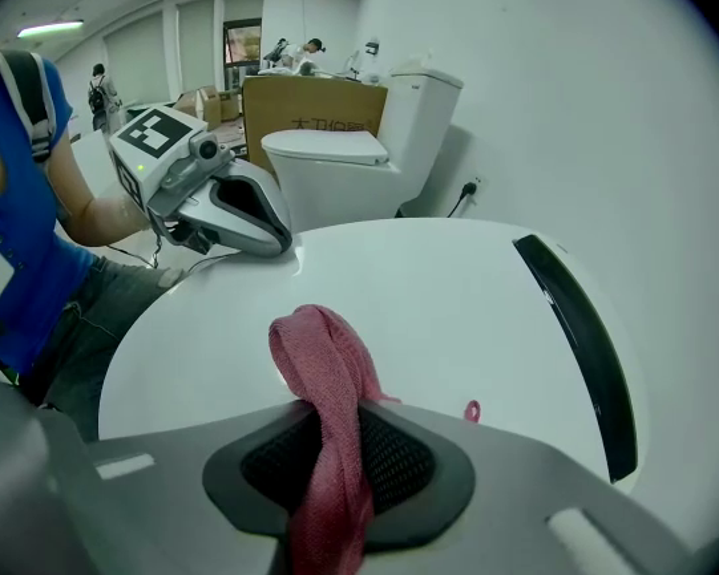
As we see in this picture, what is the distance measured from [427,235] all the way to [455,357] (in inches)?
5.55

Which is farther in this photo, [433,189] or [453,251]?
[433,189]

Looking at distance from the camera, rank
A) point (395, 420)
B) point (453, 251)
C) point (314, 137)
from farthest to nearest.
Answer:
point (314, 137) → point (453, 251) → point (395, 420)

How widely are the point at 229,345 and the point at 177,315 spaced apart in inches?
2.57

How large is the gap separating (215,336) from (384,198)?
717mm

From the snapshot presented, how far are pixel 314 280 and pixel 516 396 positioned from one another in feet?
0.62

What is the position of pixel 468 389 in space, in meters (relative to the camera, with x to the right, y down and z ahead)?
(0.078, 0.071, 0.124)

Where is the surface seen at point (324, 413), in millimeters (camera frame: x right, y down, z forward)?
(-15, 59, 83)

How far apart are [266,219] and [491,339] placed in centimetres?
22.1

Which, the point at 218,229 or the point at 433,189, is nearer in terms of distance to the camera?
the point at 218,229

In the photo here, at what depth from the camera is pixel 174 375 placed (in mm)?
105

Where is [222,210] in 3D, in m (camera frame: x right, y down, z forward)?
(-0.118, -0.069, 0.146)

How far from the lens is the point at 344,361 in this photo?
0.11 m

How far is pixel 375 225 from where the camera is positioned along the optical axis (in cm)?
23.0

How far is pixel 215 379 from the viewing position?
111mm

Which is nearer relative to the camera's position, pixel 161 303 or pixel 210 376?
pixel 210 376

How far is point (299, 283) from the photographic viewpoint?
0.551 feet

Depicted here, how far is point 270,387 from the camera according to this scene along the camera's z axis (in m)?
0.12

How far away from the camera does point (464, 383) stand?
12.6 cm

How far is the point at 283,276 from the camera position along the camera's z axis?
0.560 ft

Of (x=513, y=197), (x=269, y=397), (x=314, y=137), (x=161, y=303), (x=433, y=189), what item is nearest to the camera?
(x=269, y=397)

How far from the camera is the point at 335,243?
8.02 inches

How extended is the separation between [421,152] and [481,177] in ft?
0.68
